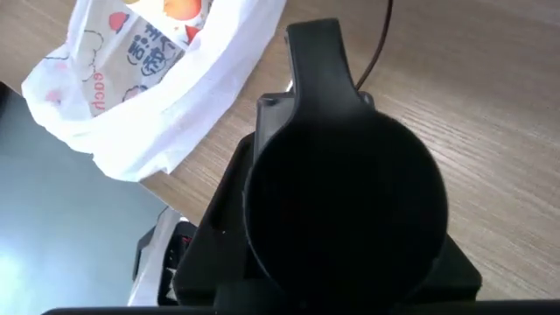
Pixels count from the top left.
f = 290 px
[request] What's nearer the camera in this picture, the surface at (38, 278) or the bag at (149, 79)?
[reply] bag at (149, 79)
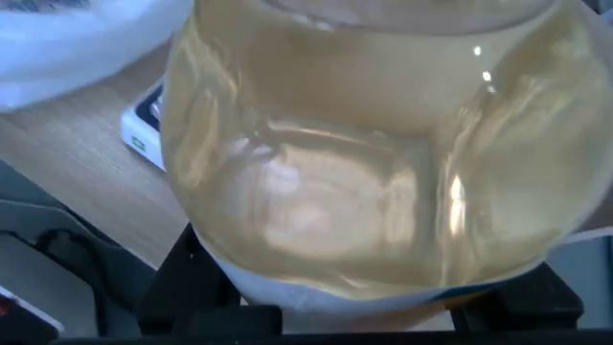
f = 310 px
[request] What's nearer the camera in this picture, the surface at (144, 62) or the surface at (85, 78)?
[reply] surface at (85, 78)
